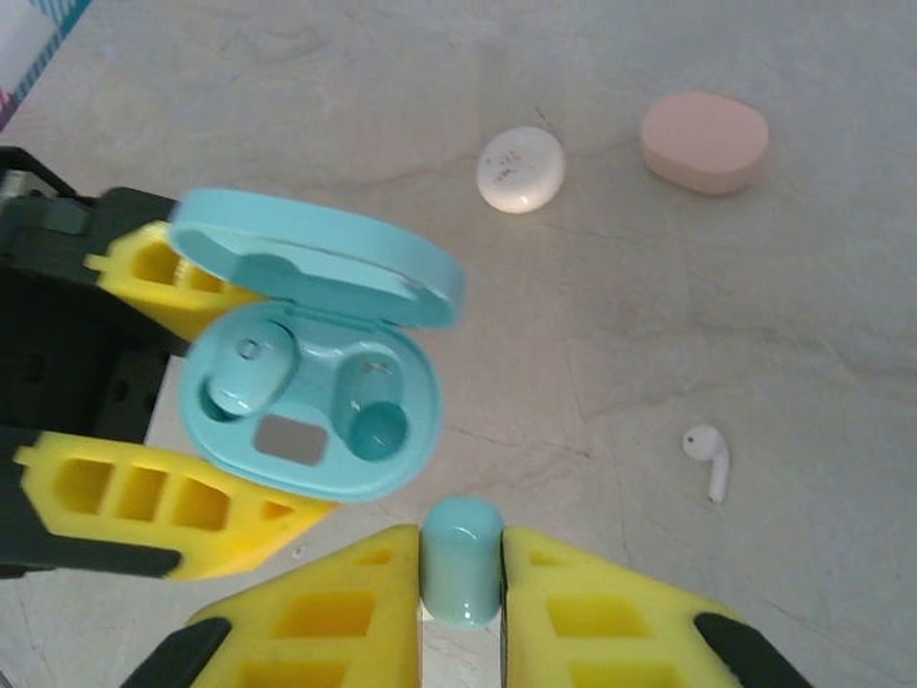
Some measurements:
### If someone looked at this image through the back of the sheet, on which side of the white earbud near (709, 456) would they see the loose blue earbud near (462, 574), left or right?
right

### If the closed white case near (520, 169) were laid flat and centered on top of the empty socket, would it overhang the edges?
yes

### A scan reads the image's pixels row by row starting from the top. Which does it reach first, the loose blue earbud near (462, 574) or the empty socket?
the empty socket

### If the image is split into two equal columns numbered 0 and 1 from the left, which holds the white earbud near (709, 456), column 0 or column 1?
column 1

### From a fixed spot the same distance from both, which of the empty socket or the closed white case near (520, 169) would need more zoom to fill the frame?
the empty socket

